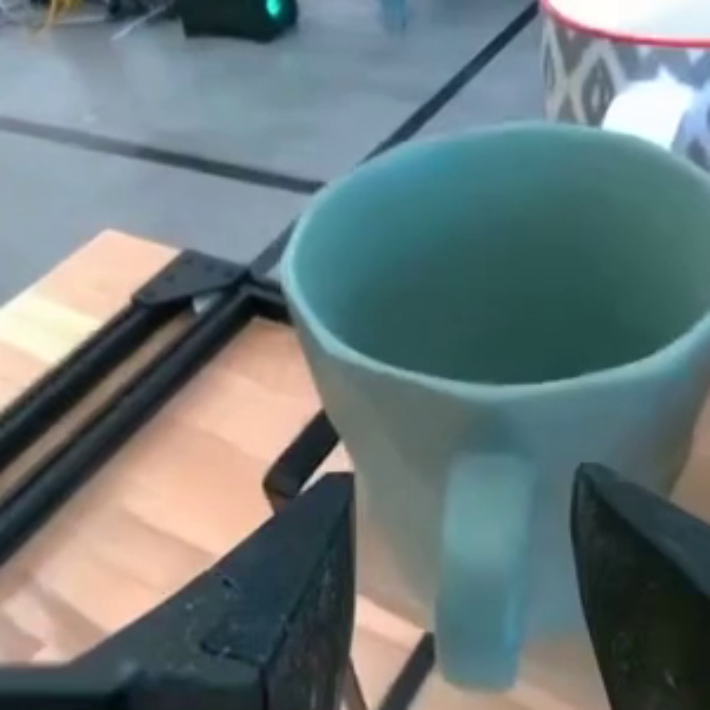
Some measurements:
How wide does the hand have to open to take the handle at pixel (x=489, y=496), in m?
0.012
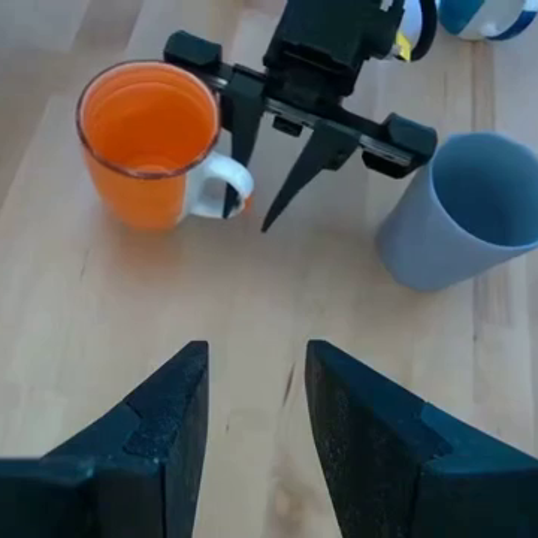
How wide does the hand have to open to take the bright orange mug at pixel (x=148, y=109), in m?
0.085
